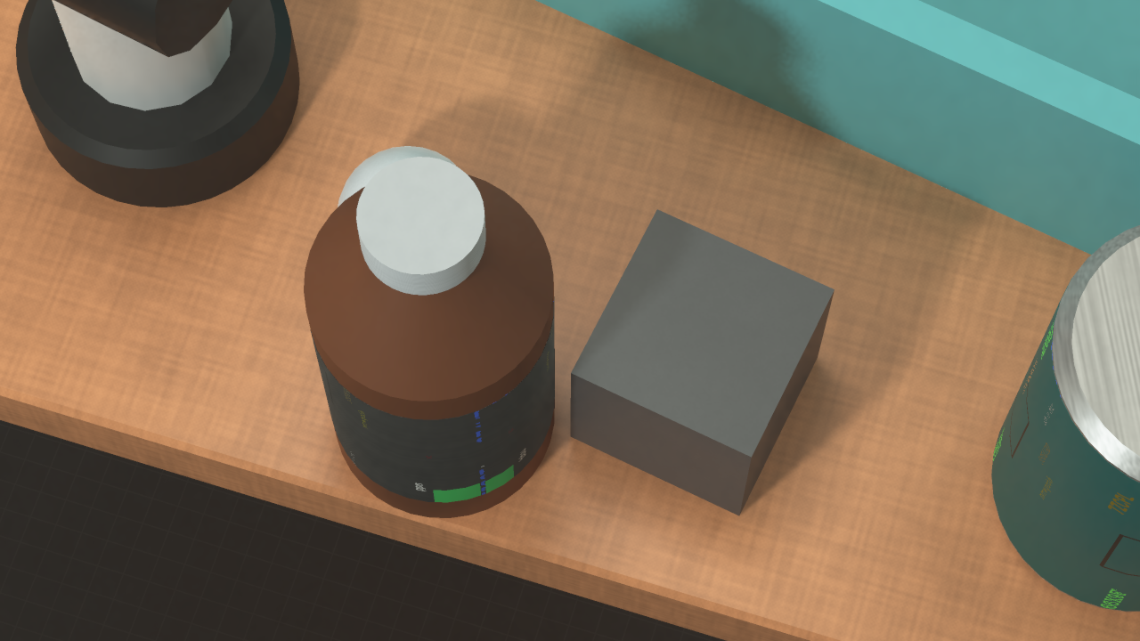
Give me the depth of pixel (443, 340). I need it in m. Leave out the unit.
0.661
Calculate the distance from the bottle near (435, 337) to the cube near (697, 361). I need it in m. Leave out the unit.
0.092
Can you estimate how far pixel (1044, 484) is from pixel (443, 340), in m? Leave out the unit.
0.163
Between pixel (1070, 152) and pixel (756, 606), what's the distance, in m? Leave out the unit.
0.150
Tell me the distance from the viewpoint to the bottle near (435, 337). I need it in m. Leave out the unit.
0.660
